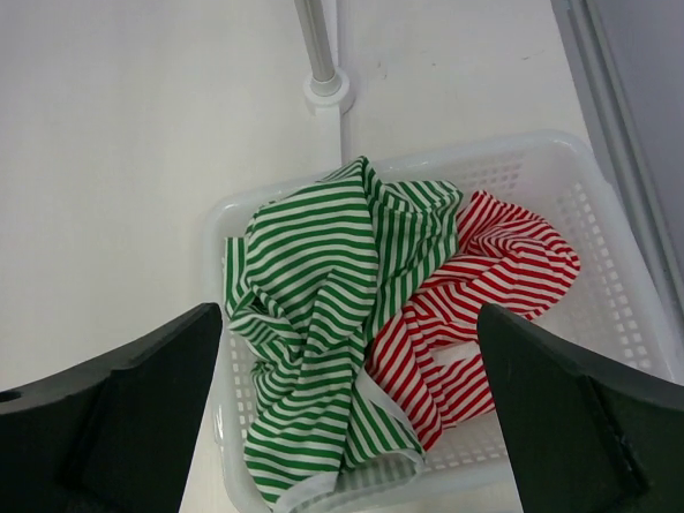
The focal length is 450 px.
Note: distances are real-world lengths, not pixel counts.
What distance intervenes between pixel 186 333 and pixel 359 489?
252 mm

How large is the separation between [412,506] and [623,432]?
15.56 inches

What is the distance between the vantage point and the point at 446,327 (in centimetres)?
37.9

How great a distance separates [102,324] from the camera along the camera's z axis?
485 mm

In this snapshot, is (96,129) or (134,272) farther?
(96,129)

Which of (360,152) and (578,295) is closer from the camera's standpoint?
(578,295)

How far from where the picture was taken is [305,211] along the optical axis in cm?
34.4

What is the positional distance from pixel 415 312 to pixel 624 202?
0.31 m

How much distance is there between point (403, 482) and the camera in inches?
12.53

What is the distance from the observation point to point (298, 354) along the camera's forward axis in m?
0.33

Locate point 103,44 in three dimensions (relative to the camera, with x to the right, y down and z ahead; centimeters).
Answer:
(-31.7, -28.2, 60.0)

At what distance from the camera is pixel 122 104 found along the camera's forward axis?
568 mm

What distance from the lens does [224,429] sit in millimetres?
342

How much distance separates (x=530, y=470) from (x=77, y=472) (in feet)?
0.31

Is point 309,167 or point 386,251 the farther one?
point 309,167

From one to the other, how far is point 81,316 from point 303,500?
12.98 inches

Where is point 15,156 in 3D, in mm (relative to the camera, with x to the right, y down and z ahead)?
(-401, -123, 558)

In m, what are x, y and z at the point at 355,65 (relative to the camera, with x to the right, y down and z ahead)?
(0.017, -0.237, 0.556)

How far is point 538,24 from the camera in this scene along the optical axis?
0.55 meters

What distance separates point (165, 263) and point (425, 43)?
0.41m

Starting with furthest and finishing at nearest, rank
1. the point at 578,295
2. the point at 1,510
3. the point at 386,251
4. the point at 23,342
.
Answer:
the point at 23,342 → the point at 578,295 → the point at 386,251 → the point at 1,510

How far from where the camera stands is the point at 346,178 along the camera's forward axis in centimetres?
34.6

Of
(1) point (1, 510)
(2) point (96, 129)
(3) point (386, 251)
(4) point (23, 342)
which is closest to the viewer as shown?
(1) point (1, 510)
